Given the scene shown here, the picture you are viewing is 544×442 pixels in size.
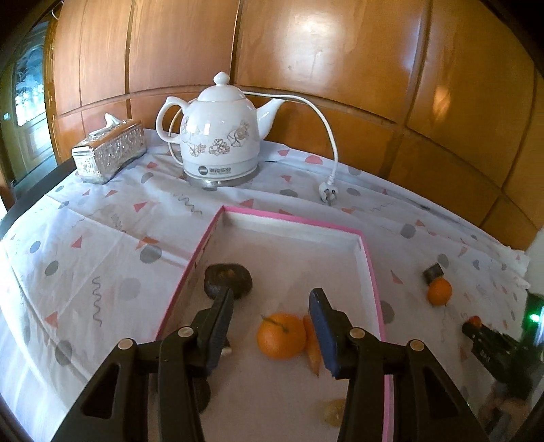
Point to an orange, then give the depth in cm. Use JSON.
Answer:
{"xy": [282, 335], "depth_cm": 14.4}

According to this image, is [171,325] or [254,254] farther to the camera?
[254,254]

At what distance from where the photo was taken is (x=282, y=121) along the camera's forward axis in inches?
16.15

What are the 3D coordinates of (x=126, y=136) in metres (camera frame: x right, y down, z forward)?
(-0.327, -0.229, 0.354)

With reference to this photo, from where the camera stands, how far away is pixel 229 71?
356 mm

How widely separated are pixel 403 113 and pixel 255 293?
445 millimetres

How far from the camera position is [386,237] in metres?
0.29

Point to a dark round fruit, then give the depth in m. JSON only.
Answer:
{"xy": [227, 279], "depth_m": 0.182}

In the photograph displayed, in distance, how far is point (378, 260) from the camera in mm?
261

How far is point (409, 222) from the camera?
342mm

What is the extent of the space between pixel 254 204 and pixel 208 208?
0.222 feet

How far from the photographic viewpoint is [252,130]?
1.024 ft

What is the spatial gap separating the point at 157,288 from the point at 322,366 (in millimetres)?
181

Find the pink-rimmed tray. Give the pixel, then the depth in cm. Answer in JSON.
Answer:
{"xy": [292, 223], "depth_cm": 26.1}

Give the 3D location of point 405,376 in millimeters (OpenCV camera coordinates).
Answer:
(50, 51, 52)

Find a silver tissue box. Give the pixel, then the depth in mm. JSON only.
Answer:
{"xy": [108, 151], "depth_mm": 320}

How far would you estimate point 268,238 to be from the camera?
0.26m

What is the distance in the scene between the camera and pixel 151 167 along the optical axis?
15.13 inches

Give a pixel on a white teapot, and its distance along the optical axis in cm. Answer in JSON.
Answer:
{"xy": [221, 135], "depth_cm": 28.8}

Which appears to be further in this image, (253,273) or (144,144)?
(144,144)

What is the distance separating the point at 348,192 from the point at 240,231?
9.56 inches

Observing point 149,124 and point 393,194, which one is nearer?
point 393,194
